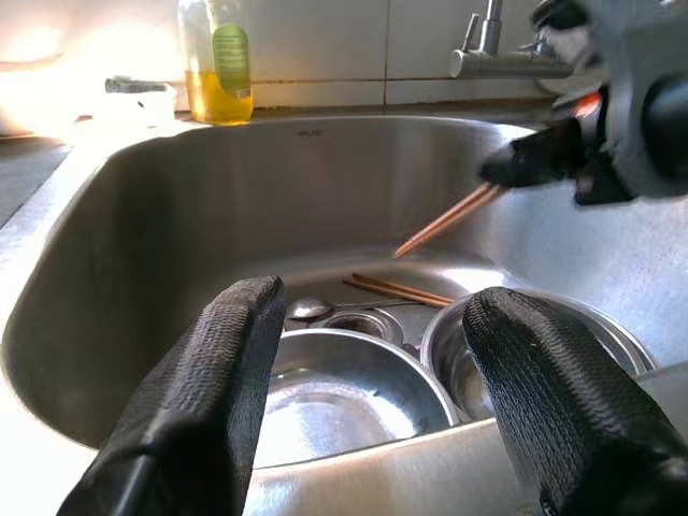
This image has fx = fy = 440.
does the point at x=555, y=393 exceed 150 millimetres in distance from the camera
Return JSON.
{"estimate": false}
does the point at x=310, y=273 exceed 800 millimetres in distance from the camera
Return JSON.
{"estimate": false}
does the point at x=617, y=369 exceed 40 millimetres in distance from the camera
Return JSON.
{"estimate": true}
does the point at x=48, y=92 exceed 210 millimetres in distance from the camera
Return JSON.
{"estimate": true}
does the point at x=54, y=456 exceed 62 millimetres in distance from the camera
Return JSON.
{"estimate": true}
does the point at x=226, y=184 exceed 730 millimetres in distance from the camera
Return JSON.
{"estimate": false}
